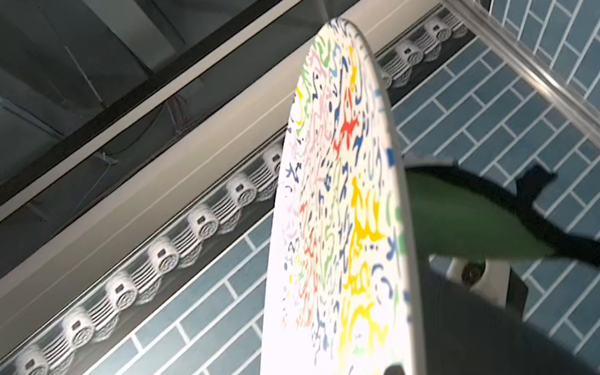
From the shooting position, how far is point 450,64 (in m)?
0.827

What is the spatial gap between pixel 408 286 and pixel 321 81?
10.6 centimetres

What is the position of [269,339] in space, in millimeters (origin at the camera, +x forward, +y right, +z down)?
(264, -11, 70)

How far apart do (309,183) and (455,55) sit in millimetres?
728

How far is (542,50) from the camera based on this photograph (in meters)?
0.739

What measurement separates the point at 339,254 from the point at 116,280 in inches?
29.02

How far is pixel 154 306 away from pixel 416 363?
0.776 m

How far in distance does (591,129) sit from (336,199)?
75.4 centimetres

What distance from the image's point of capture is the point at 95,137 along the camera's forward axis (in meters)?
1.837

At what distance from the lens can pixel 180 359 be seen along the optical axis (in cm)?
79.1

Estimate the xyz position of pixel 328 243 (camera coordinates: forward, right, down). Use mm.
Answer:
(174, 12, 18)

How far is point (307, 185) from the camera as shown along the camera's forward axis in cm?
20.3

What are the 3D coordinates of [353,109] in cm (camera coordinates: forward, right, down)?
(13.8, 1.6, -2.1)

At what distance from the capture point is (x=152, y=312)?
815 mm

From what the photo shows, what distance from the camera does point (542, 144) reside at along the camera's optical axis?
0.759 m

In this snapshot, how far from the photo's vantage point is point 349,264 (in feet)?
0.472

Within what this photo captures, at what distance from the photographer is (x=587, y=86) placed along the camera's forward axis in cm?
70.0

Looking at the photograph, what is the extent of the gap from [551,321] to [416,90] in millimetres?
417
